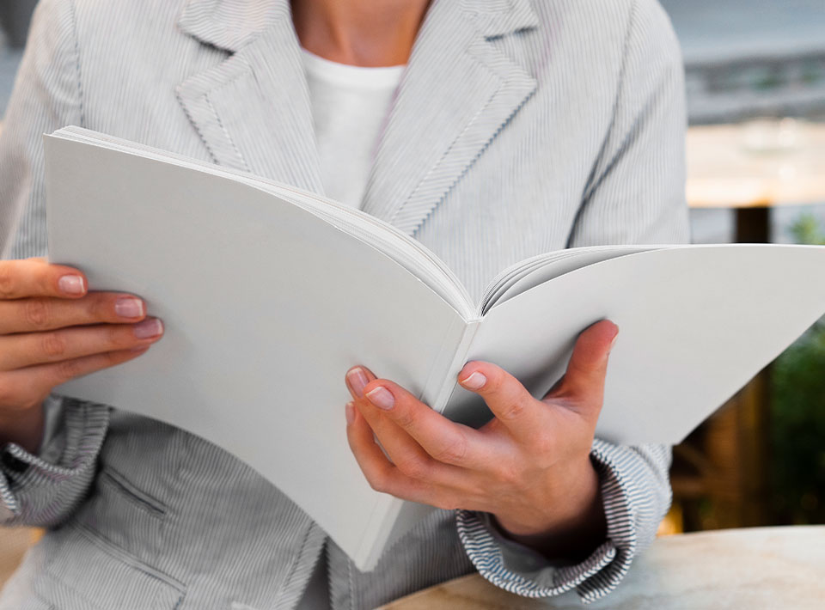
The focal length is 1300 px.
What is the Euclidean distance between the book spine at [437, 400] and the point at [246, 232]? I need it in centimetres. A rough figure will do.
15
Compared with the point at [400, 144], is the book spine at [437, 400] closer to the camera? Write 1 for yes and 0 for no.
1
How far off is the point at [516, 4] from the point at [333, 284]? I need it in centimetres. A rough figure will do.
39
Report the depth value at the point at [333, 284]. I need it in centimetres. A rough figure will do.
76
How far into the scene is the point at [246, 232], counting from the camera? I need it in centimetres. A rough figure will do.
76
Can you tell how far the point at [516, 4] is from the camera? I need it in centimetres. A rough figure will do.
104
